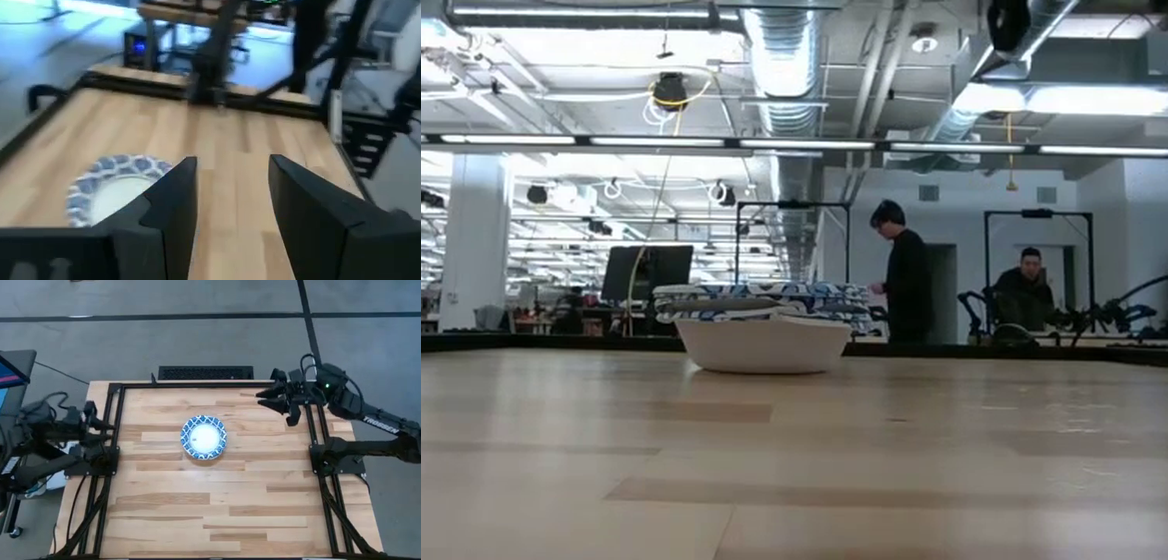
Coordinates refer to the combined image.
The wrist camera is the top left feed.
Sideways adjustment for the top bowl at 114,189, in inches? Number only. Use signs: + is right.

-6.3

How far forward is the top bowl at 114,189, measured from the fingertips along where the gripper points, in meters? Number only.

0.327

